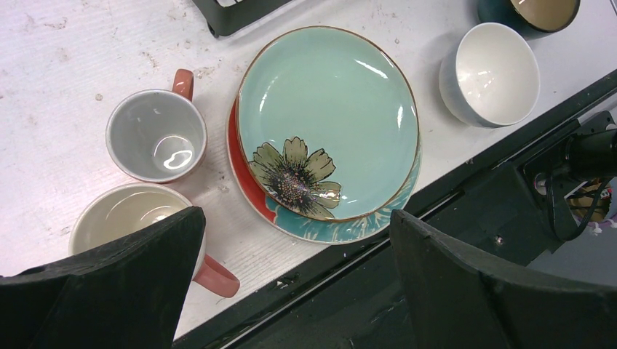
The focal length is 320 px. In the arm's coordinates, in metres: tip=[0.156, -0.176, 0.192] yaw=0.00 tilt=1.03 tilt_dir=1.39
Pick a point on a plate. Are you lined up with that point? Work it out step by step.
Plate: at (328, 120)
Where the gripper would land if lowered straight down: (256, 214)
Gap right in the picture ≈ 0.075 m
Gap up in the picture ≈ 0.101 m
Picture right, in the arm's axes = (cos(yaw), sin(yaw)) = (cos(0.00), sin(0.00)) = (1.000, 0.000)
Picture up, in the arm's axes = (-sin(yaw), cos(yaw)) = (0.000, 1.000)
Move = gap right × picture right + gap up × picture up = 0.075 × (1.000, 0.000) + 0.101 × (0.000, 1.000) = (0.075, 0.101) m
New position = tip + move = (0.156, -0.176) + (0.075, 0.101) = (0.231, -0.075) m
Length of the move = √(0.075² + 0.101²) = 0.126 m
Lined up (within 0.02 m)? 0.126 ≥ 0.02, so no
